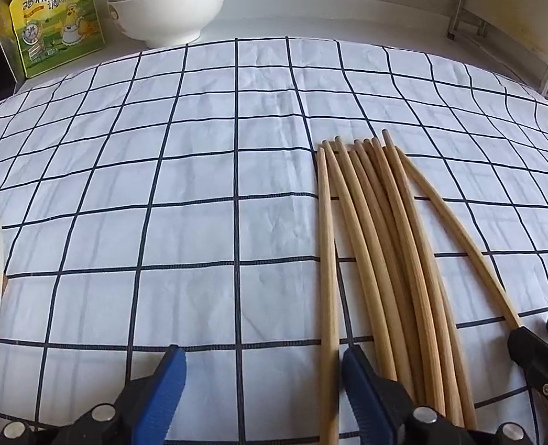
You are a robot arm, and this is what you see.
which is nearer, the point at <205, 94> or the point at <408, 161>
the point at <408, 161>

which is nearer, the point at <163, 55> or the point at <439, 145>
the point at <439, 145>

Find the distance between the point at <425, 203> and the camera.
17.1 centimetres

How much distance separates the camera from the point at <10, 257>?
14.2 centimetres

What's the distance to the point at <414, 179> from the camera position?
18.1 centimetres

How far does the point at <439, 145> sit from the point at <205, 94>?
17.8 centimetres

